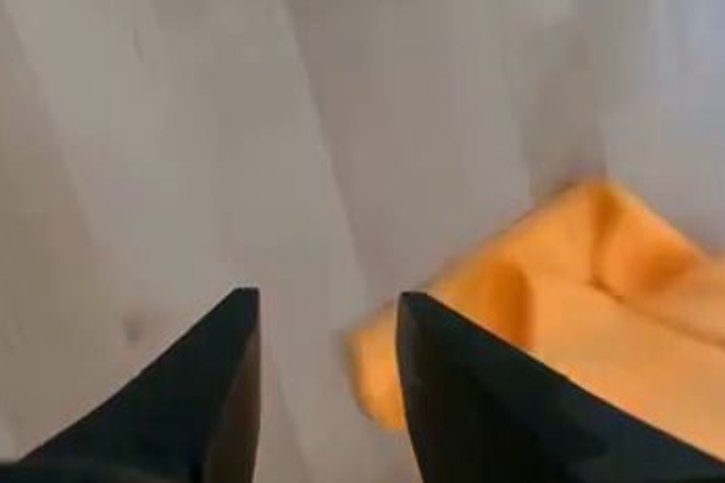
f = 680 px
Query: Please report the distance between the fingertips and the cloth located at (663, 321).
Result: about 28.2 centimetres
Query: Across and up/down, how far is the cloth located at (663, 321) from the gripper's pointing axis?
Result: right 17.7 centimetres; down 11.1 centimetres
